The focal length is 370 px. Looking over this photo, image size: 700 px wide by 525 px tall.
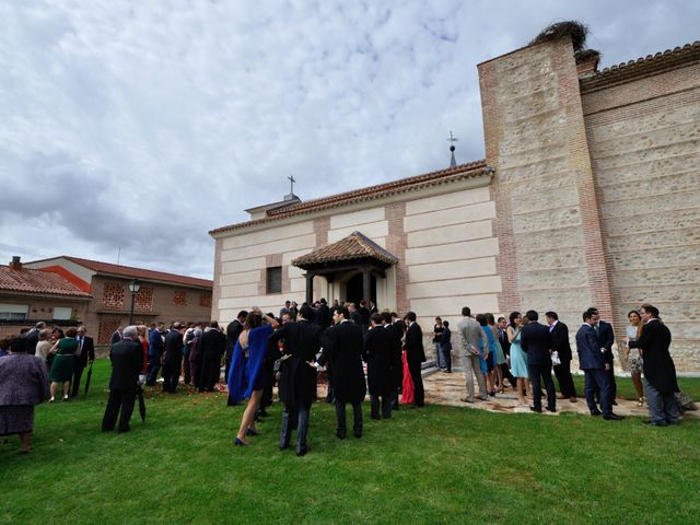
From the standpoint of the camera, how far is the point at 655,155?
36.9ft

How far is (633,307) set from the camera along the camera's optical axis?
10797mm

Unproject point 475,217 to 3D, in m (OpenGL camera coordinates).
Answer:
(4.44, 1.61, -13.05)

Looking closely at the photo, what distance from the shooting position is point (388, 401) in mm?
6047

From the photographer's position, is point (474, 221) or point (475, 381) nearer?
point (475, 381)

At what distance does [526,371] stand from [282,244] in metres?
12.3

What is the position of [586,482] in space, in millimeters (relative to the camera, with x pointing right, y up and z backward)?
(2296, -2137, -3572)

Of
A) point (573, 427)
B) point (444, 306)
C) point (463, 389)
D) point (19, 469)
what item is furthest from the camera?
point (444, 306)

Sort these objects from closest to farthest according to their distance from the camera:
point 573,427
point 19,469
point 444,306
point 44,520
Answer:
point 44,520 → point 19,469 → point 573,427 → point 444,306

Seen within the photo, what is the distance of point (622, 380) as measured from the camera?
950 centimetres

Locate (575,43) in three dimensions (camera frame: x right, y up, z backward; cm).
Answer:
(800, 777, -1305)

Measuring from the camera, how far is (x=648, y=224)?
1101cm

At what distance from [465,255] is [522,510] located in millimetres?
10460

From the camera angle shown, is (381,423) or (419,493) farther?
(381,423)

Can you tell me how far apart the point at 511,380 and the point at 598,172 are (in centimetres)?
775

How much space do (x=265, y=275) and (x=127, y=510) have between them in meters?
14.2

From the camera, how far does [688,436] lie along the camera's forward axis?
4.76m

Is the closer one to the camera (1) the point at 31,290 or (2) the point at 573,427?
(2) the point at 573,427

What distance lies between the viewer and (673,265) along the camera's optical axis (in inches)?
415

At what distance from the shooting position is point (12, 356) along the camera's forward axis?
16.4 ft

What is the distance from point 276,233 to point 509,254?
10.2m

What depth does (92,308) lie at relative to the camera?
957 inches

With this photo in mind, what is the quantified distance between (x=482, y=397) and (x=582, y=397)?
2113 mm
